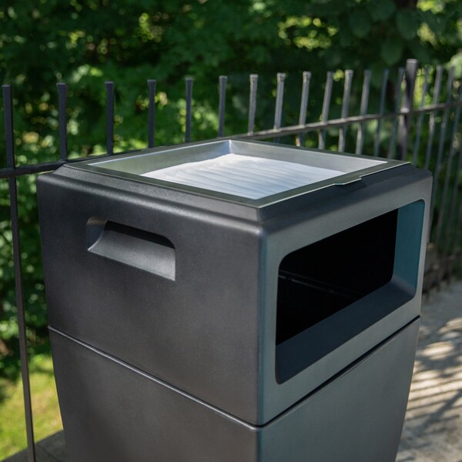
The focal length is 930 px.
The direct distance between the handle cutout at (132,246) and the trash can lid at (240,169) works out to 29 centimeters.
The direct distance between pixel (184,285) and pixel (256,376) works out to 18 centimeters.
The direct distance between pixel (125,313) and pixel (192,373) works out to 15 centimeters.
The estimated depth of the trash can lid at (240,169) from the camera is 168 centimeters.
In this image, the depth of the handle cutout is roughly 150 centimeters.
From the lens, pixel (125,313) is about 152 centimeters away.
